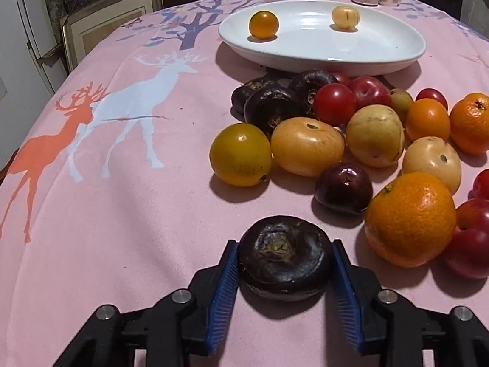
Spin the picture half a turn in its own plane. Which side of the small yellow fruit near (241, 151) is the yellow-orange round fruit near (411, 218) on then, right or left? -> left
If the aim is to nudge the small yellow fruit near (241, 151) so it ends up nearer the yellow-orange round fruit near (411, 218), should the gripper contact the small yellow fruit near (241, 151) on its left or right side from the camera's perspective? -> left
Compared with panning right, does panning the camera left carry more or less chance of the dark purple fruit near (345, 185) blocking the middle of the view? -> less
